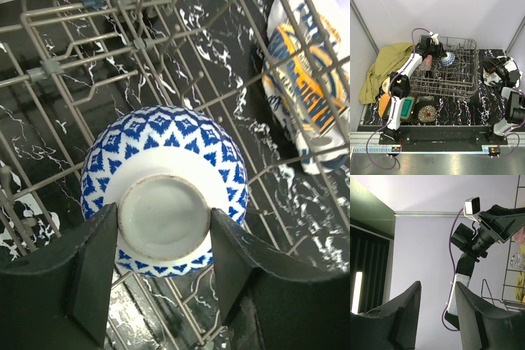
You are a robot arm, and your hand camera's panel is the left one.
Operator: What's nearer the camera in this picture, the blue-and-white patterned bowl at (163,164) or the white printed cloth at (315,95)?
Robot: the blue-and-white patterned bowl
Operator: The dish rack at (45,69) and the spot at pixel (43,243): which one is nearer to the camera?
Robot: the spot at pixel (43,243)
Operator: For the spot at pixel (100,320) and the spot at pixel (252,96), whose distance to the camera is larger?
Robot: the spot at pixel (252,96)
Operator: The spot at pixel (140,162) or the spot at pixel (12,33): which one is farther away from the camera?
Robot: the spot at pixel (12,33)
